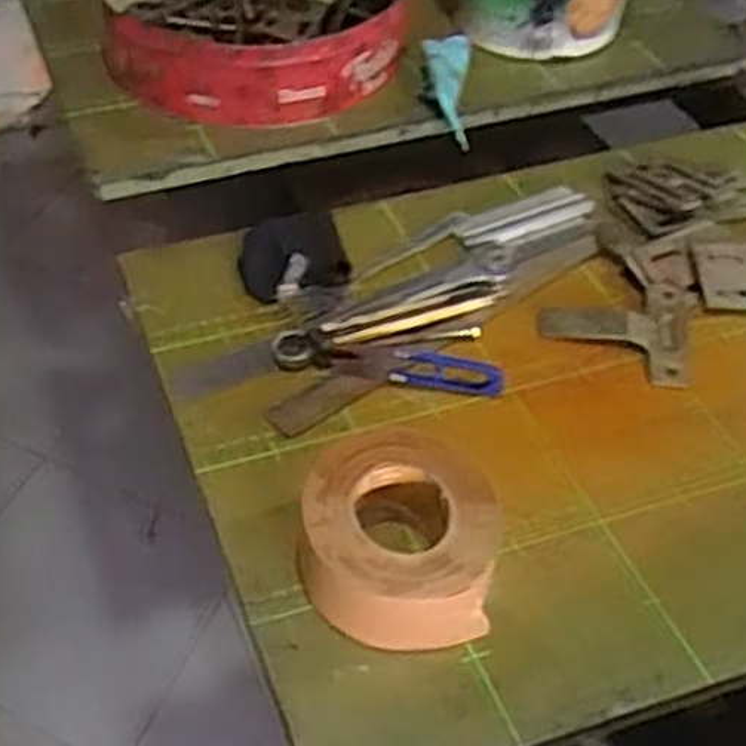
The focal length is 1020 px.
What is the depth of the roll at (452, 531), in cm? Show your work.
Edge pixels: (399, 431), (399, 653)
Physical size ~ 11.4 cm
Size in the image = 653 - 431 = 222 px
Depth = focal length * physical size / size in the image = 1020 * 11.4 / 222 = 52.4 cm
